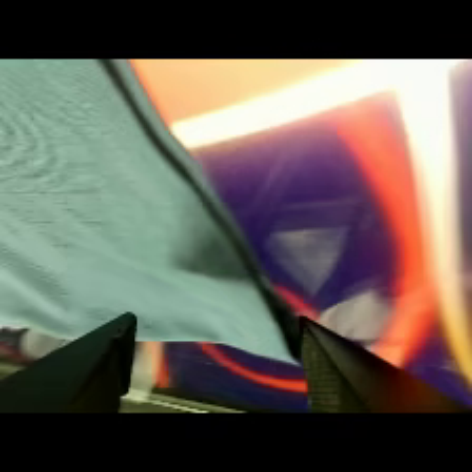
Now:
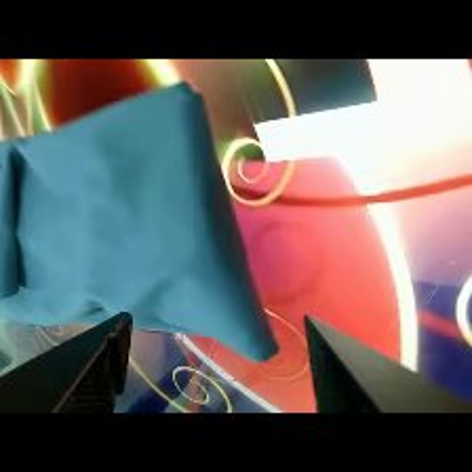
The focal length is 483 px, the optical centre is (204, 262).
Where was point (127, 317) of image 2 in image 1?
on the gripper
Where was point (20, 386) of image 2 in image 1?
on the gripper
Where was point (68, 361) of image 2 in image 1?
on the gripper
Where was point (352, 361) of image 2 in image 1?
on the gripper
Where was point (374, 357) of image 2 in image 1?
on the gripper
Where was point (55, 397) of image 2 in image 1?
on the gripper
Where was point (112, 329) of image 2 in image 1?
on the gripper
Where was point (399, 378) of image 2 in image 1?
on the gripper
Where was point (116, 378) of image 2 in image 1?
on the gripper
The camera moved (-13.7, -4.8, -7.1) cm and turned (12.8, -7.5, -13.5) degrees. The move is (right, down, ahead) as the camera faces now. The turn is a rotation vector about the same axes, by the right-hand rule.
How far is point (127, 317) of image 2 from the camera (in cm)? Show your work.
In image 1: it moves with the camera, so can't triangulate
Estimated depth ≈ 16.2 cm
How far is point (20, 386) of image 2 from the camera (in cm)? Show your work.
In image 1: it moves with the camera, so can't triangulate
Estimated depth ≈ 11.0 cm
